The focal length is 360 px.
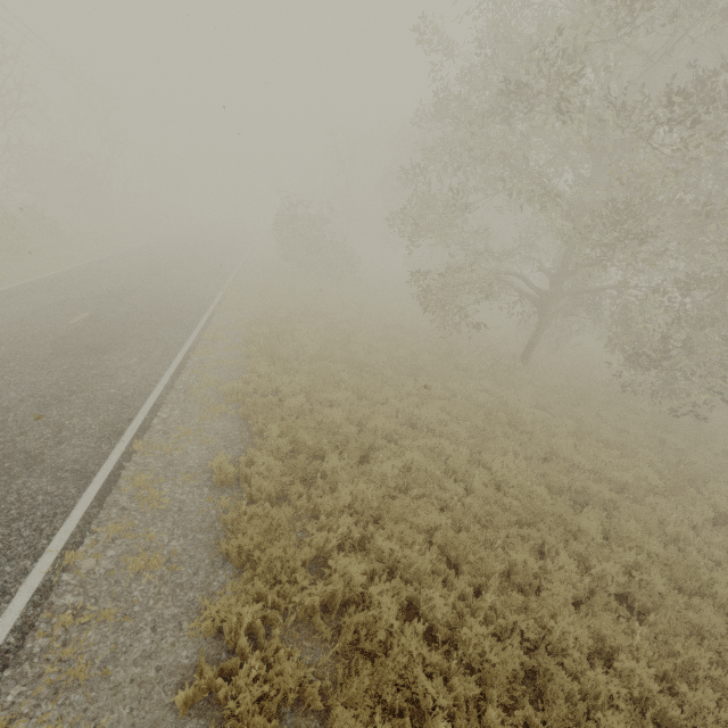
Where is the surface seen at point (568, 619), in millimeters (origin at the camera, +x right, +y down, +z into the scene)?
(3052, 3817, 5441)

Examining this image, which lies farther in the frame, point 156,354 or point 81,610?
point 156,354

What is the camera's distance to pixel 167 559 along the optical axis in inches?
217

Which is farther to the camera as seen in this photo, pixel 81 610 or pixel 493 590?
pixel 493 590

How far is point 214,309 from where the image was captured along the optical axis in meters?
16.5

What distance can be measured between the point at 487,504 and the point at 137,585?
648cm

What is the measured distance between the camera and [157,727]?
3812 millimetres

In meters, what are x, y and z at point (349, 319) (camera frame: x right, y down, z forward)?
(-0.72, -2.28, 18.44)

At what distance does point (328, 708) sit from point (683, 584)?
7.13 meters

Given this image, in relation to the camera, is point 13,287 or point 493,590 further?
point 13,287

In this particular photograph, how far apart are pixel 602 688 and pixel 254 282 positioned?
2153 centimetres

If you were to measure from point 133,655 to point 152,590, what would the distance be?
0.81 metres

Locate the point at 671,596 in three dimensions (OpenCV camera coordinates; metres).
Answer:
(5.53, 4.18, 6.55)

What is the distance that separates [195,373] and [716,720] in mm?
12445

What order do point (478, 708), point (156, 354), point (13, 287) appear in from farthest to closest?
point (13, 287), point (156, 354), point (478, 708)

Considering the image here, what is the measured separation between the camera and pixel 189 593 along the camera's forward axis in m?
5.11

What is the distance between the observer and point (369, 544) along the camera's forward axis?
635 cm

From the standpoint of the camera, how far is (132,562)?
521 centimetres

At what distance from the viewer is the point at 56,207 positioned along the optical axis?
3353cm

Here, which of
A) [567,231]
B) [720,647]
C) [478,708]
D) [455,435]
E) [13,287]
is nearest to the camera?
[478,708]

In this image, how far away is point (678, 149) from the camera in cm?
809

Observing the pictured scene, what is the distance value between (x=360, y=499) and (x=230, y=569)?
252 centimetres

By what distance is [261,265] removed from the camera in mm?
28469
